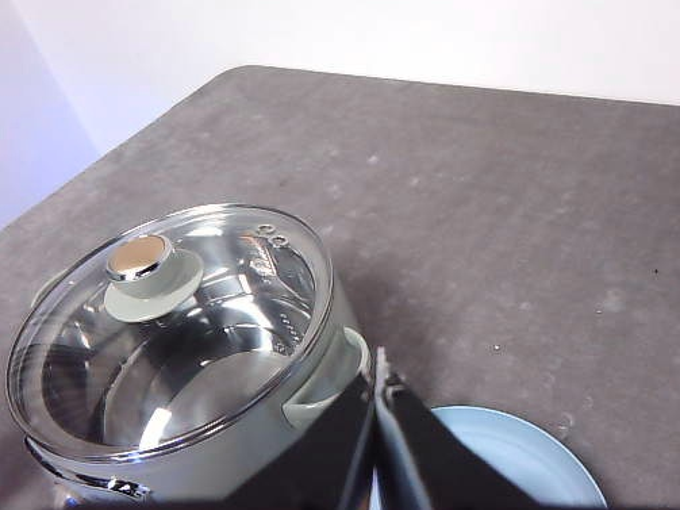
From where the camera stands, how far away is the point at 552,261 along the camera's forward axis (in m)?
0.578

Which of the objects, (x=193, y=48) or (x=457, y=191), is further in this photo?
(x=193, y=48)

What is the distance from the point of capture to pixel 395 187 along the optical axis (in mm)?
726

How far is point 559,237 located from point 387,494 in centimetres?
53.8

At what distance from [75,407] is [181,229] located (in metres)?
0.159

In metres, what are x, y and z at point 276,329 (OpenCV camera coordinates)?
(-0.055, 0.065, 0.536)

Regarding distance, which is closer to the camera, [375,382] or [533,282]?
[375,382]

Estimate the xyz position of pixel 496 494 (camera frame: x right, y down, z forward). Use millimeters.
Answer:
(21, 32, 79)

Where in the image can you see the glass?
(179,352)

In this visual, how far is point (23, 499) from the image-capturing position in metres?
0.523

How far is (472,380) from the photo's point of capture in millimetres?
501

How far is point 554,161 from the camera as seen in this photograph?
689 millimetres

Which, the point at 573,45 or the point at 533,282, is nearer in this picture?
the point at 533,282

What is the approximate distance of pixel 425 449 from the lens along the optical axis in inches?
3.62

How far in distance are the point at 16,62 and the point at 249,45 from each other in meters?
0.692

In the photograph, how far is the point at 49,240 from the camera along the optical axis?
32.01 inches

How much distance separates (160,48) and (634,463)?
3.676 feet

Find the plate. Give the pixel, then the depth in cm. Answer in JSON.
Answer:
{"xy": [529, 452], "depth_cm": 43.3}

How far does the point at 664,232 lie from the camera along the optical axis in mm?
570
